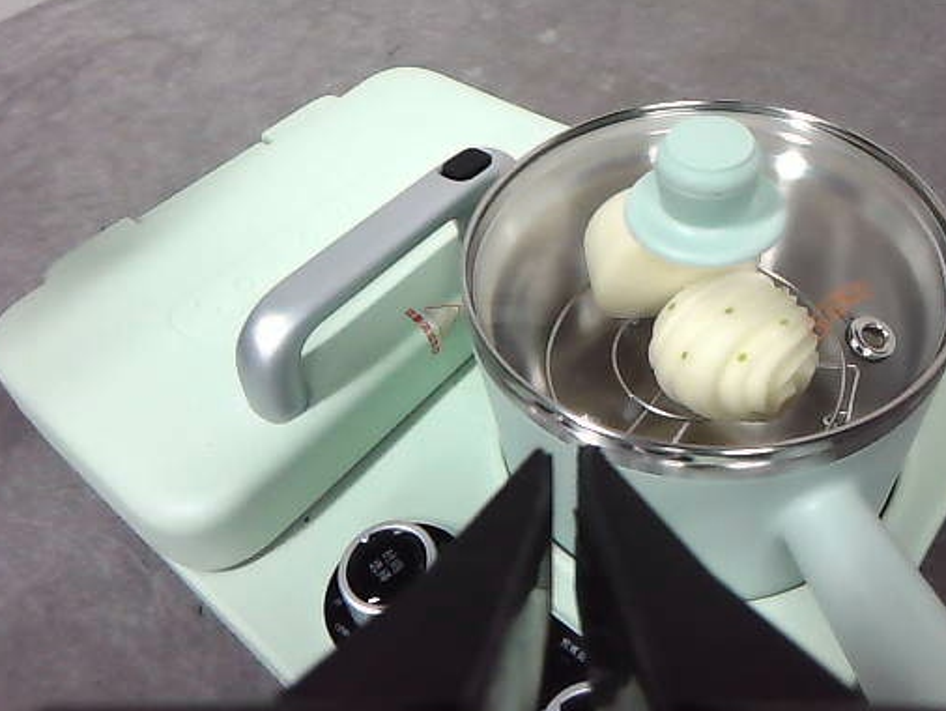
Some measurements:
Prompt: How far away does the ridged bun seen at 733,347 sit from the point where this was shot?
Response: 27.1 centimetres

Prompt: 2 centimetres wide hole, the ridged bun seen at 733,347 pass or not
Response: no

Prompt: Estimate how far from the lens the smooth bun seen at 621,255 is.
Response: 30.7 centimetres

